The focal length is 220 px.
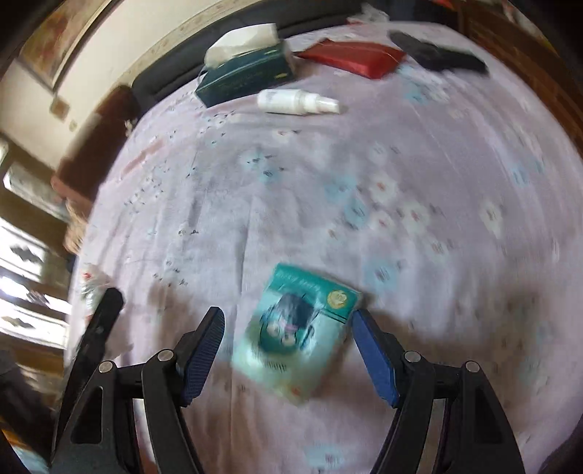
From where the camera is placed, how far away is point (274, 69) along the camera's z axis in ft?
0.719

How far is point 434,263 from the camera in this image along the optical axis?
11.8 centimetres

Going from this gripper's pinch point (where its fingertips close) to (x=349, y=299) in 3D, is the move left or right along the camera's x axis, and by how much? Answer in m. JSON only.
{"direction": "right", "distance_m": 0.034}

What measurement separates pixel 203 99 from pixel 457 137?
330mm

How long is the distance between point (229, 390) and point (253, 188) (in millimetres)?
166

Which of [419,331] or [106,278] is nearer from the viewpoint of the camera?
[419,331]

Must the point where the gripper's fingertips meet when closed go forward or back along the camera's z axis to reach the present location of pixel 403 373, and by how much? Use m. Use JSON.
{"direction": "back", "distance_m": 0.064}

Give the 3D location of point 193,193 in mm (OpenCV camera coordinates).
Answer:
(-102, -64, 222)

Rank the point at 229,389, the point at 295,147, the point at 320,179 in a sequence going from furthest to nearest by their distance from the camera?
the point at 295,147
the point at 320,179
the point at 229,389

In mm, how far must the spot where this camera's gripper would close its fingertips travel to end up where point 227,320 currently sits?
55

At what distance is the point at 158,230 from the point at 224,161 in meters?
0.109

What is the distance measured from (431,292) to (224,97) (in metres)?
0.341

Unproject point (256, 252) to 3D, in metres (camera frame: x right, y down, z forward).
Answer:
(-0.023, 0.001, 0.167)

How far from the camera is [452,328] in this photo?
10.1cm

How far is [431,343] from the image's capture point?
0.339 feet

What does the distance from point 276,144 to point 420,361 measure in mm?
207

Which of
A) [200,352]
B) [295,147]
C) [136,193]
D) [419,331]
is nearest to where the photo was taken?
[200,352]

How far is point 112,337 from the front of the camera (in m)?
0.113

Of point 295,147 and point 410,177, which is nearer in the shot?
point 410,177

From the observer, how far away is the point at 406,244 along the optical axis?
0.421 ft

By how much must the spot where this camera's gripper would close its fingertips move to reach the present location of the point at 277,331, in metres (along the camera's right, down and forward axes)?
(-0.007, 0.009, -0.005)

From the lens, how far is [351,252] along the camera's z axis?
0.462ft

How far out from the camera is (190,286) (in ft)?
0.593

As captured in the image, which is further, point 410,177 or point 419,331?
point 410,177

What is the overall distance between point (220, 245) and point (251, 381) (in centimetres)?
11.1

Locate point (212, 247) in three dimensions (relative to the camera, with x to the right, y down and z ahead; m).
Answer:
(-0.064, -0.004, 0.185)

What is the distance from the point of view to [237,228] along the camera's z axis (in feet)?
0.596
